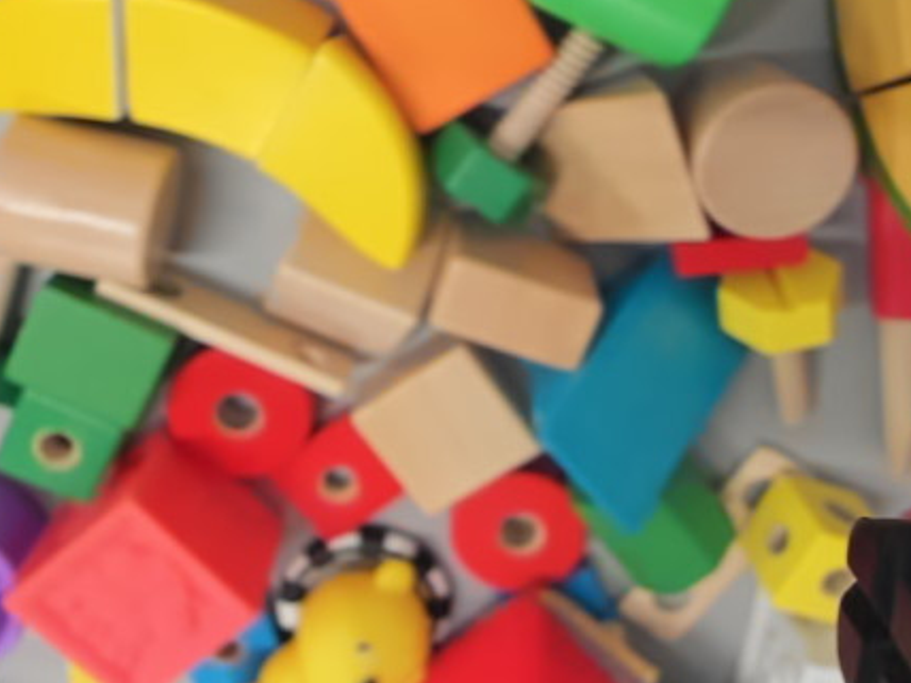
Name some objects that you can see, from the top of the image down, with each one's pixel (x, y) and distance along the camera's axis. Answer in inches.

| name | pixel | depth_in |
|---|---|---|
| wooden cylinder block | [771, 154] | 11.1 |
| red cube block | [724, 254] | 12.0 |
| yellow cube with holes | [792, 309] | 12.2 |
| blue rectangular block | [658, 367] | 12.5 |
| red cube block | [335, 481] | 14.4 |
| yellow cube with holes | [794, 539] | 13.3 |

